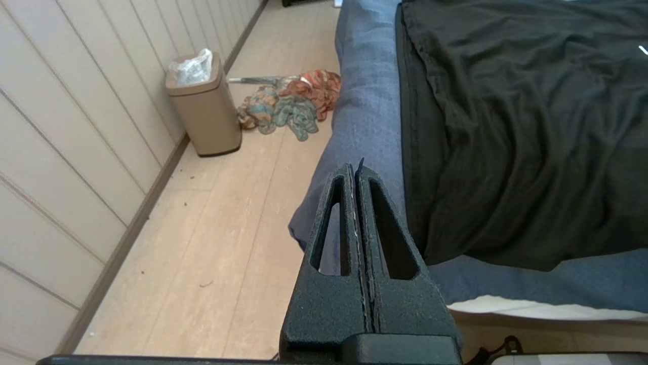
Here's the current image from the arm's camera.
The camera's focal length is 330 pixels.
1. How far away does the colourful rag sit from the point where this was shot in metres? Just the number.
1.433
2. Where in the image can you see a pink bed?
not in the image
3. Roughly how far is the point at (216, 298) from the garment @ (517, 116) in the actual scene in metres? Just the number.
0.875
